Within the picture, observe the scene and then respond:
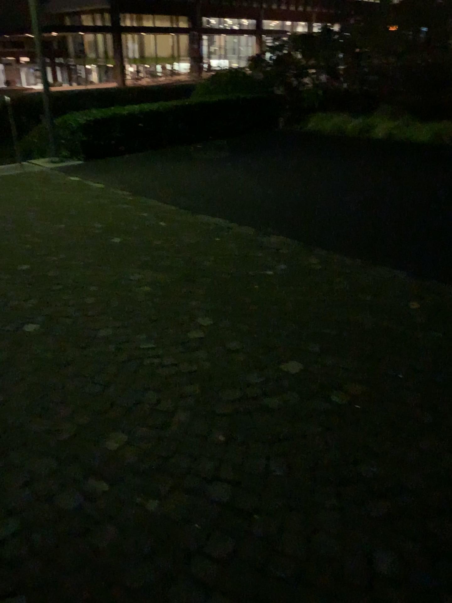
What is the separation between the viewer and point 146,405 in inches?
87.7

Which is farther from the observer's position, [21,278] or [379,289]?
[21,278]

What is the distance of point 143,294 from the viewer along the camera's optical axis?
3271 mm

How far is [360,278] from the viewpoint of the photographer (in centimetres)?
346

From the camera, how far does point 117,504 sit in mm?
1738

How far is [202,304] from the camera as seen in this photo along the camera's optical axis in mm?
3129

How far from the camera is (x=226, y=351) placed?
262cm

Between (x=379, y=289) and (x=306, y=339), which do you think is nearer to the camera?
(x=306, y=339)

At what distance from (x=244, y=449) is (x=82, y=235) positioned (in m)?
3.05

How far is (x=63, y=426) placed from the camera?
2.11m

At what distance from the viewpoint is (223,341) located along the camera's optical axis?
2.70 m

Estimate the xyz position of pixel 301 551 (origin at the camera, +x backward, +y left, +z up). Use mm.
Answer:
(-1554, -236, -793)

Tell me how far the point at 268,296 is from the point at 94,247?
1.70m

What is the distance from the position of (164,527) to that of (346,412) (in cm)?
91

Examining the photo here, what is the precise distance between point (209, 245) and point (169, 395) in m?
2.05

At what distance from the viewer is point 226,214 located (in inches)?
194

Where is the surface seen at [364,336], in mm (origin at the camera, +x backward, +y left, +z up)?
(-2725, -759, -227)

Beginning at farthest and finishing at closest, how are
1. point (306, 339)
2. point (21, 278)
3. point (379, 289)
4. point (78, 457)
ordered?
point (21, 278) > point (379, 289) > point (306, 339) > point (78, 457)

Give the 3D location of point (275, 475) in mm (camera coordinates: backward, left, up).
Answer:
(-1836, -184, -661)

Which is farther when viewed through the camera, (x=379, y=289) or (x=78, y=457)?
(x=379, y=289)

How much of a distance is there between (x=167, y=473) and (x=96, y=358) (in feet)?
2.98

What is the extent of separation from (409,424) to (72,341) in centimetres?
175

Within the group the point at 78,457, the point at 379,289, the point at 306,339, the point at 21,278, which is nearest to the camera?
the point at 78,457
